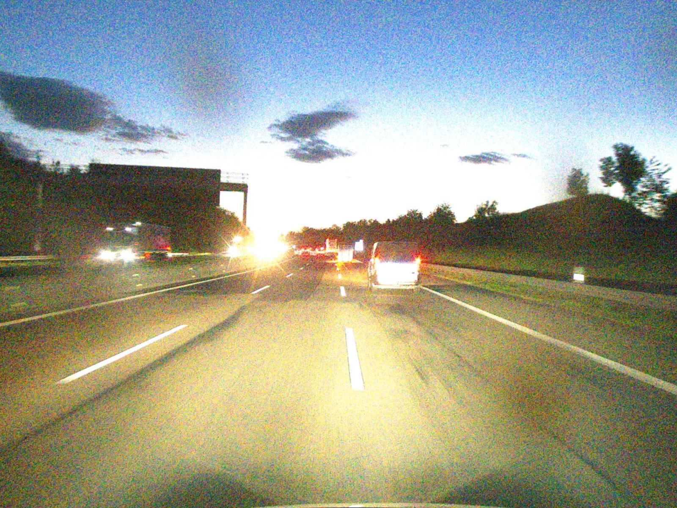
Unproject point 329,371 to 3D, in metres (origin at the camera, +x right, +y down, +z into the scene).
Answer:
(-0.12, 1.51, 9.22)

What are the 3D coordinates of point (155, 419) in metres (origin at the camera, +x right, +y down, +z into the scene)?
(-1.69, 1.45, 6.32)

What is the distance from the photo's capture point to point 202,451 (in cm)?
539

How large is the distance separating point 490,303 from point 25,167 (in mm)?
64790

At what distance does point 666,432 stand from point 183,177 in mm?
65691

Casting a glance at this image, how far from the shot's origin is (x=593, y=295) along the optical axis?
22.8 meters

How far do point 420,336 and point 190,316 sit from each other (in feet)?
20.2

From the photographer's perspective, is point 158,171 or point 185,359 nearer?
point 185,359

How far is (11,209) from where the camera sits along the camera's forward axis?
2600 inches

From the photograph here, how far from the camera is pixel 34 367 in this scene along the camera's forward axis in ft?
29.7

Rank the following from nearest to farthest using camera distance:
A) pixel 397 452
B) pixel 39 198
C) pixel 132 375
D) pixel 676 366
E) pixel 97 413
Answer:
1. pixel 397 452
2. pixel 97 413
3. pixel 132 375
4. pixel 676 366
5. pixel 39 198

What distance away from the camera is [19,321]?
14.9 m

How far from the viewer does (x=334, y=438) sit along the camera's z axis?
586 cm

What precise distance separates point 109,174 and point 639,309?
5888cm

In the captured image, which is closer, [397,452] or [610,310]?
[397,452]

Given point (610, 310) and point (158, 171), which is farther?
point (158, 171)

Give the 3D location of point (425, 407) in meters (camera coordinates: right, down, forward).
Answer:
(0.90, 1.52, 7.12)

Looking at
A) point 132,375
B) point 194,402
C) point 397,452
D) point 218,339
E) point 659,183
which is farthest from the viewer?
point 659,183

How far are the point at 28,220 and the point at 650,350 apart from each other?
228 ft

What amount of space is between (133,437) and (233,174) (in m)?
63.9

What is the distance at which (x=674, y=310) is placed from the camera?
16172 mm

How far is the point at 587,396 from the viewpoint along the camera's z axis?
24.9 ft

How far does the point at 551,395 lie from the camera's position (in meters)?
7.68
